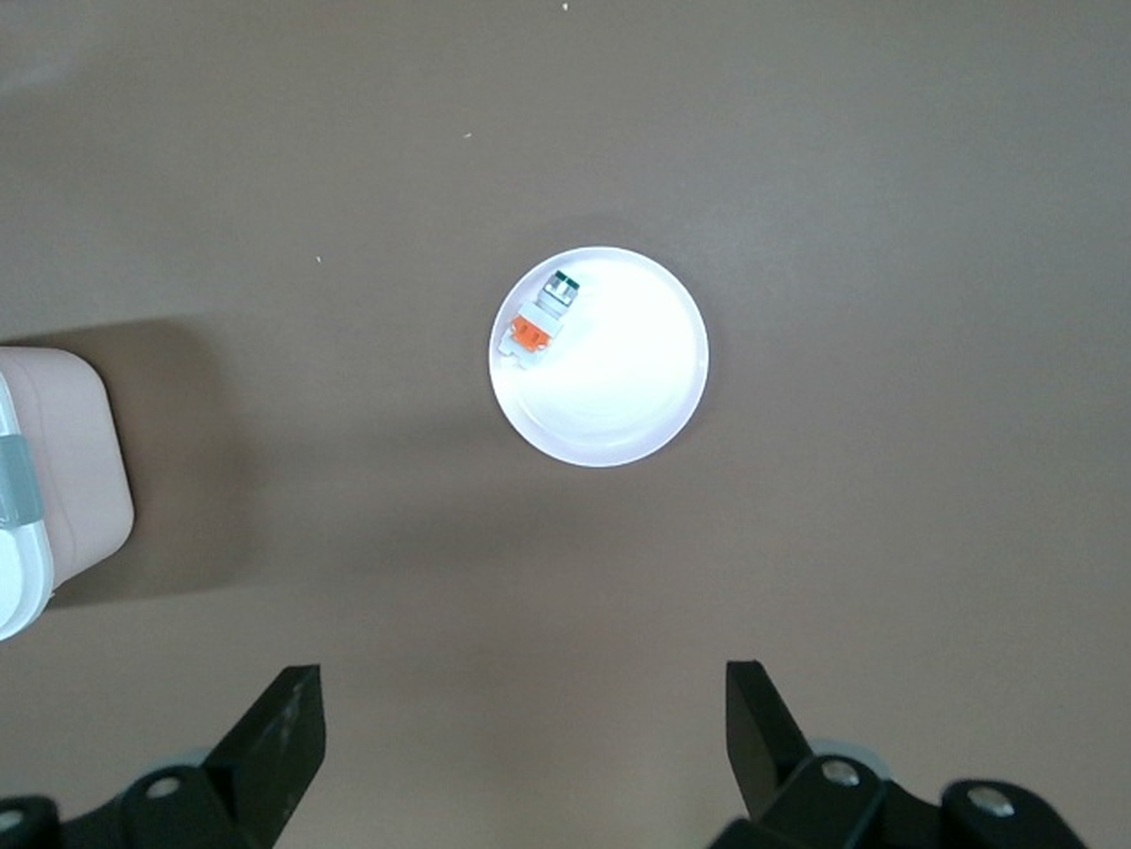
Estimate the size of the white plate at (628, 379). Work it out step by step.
Real size ≈ 18.5 cm
Edge pixels: (488, 358), (707, 358)
Apparent size = 707 - 488 = 219 px
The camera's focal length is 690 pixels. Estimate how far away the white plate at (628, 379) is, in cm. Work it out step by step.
Distance from the camera = focal length · real size / apparent size = 690 · 18.5 / 219 = 58.3 cm
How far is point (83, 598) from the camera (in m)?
0.66
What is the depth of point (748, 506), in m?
0.60
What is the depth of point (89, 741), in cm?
68.1
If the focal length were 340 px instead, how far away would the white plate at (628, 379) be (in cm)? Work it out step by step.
Distance from the camera = focal length · real size / apparent size = 340 · 18.5 / 219 = 28.7 cm
